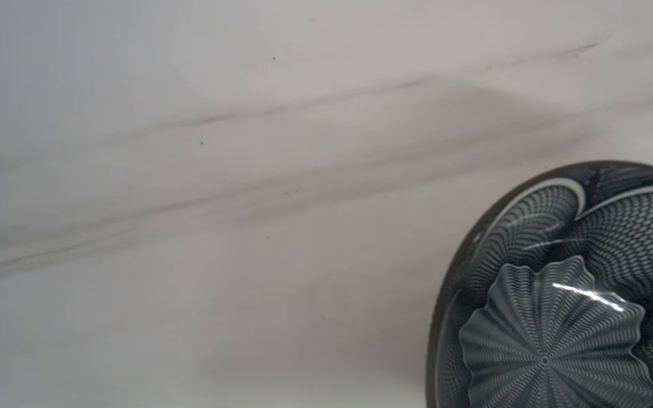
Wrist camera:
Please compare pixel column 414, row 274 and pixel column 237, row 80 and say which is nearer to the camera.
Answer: pixel column 414, row 274
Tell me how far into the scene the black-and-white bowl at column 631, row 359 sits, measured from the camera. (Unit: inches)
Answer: 4.5 inches
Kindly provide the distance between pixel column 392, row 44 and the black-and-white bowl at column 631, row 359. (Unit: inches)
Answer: 6.0 inches
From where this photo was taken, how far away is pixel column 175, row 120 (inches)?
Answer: 6.2 inches
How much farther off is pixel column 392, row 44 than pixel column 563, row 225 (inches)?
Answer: 2.3 inches
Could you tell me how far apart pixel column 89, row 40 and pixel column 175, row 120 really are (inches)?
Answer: 1.9 inches
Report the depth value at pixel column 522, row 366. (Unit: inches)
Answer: 4.6 inches
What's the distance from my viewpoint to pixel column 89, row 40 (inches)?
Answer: 6.5 inches
